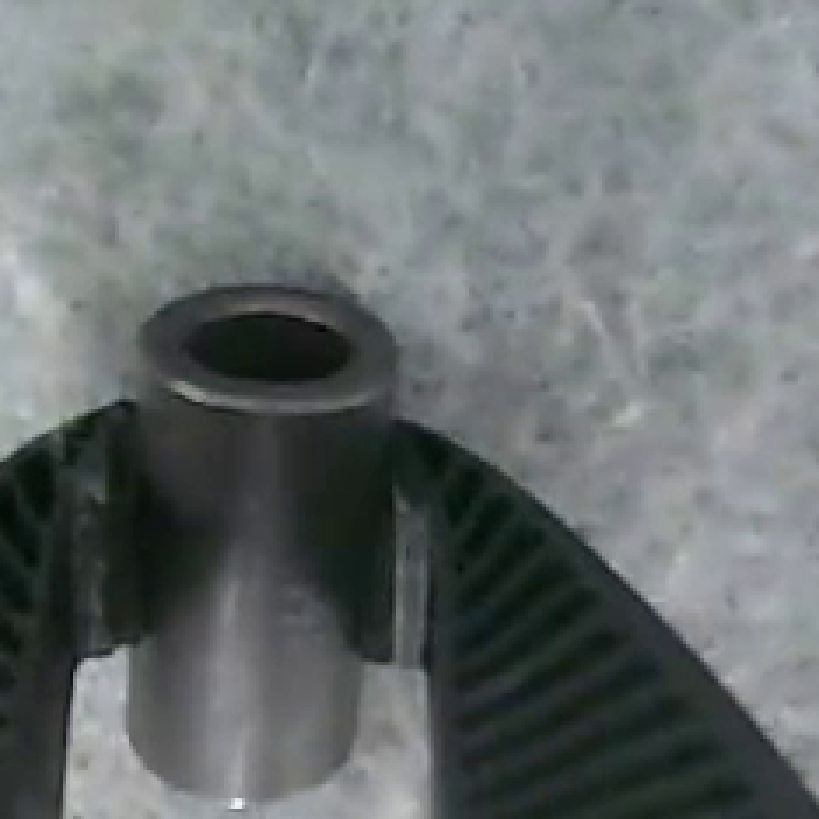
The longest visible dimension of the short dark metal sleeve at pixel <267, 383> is 38 mm.
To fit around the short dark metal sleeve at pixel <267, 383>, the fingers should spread 18 mm.
